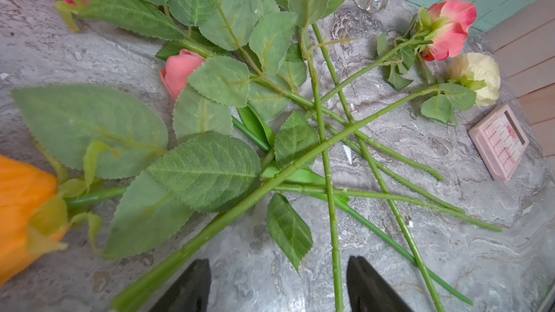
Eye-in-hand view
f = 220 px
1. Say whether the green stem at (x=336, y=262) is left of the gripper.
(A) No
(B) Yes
(A)
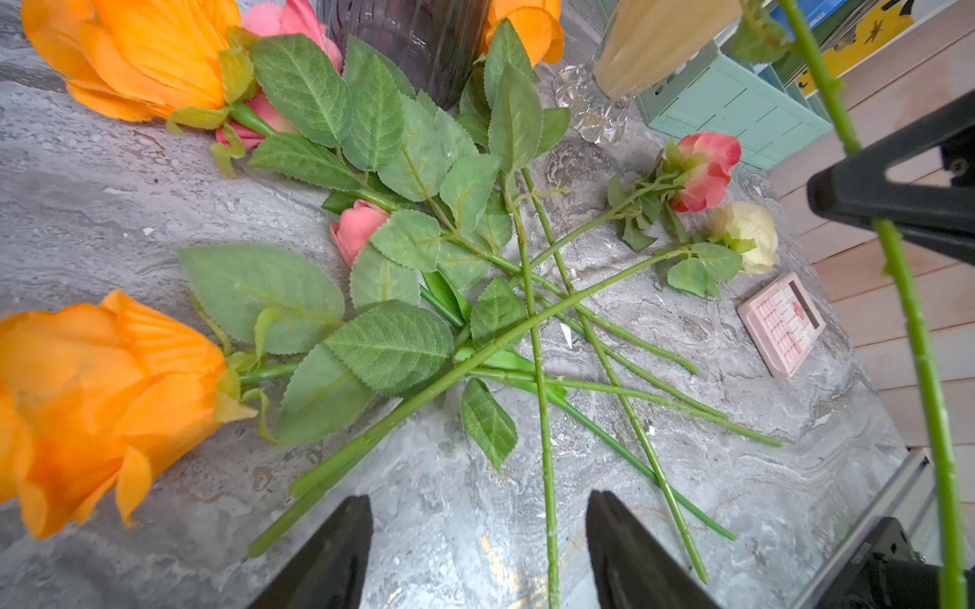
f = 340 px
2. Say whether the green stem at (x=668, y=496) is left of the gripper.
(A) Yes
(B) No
(B)
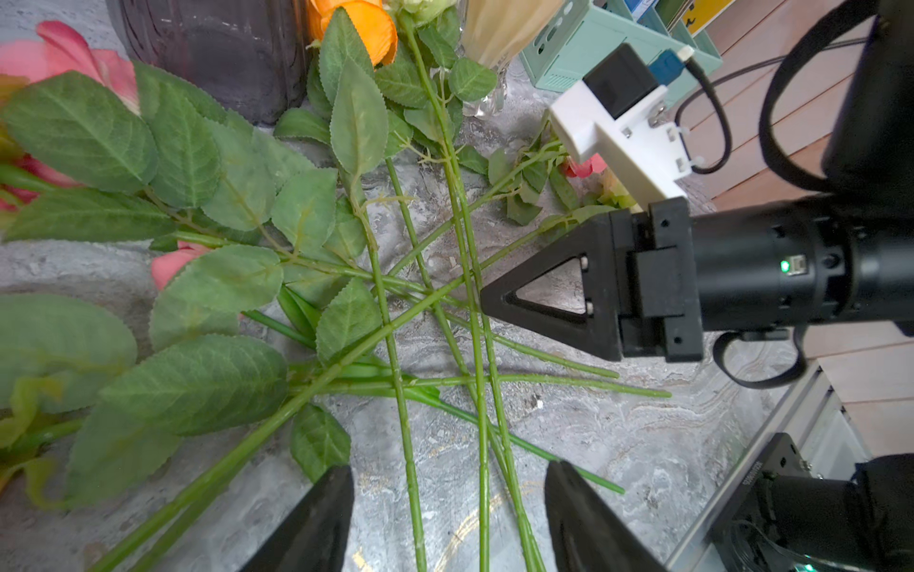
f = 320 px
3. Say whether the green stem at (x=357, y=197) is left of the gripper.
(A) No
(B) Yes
(B)
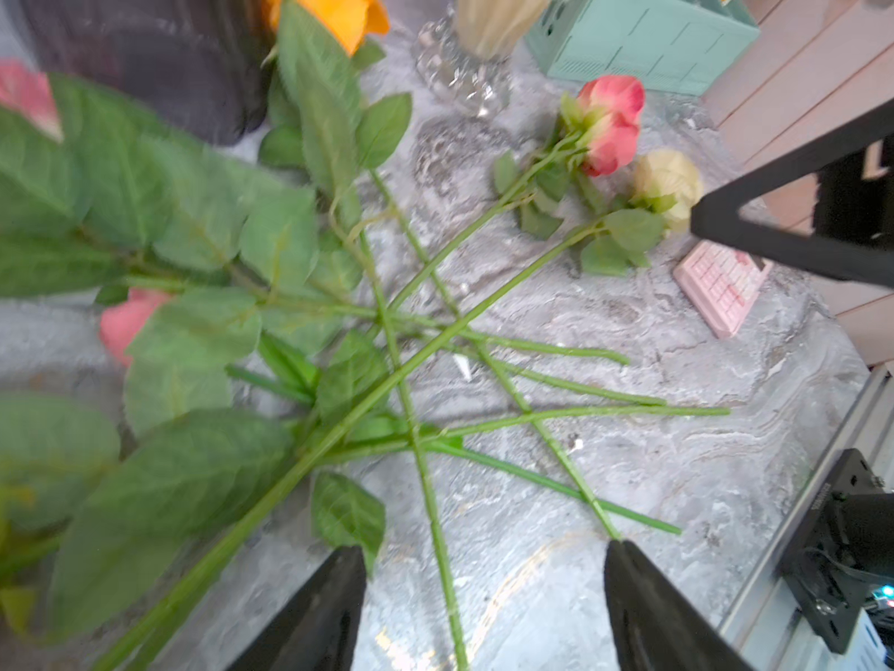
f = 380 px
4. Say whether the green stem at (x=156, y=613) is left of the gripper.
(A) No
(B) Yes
(B)
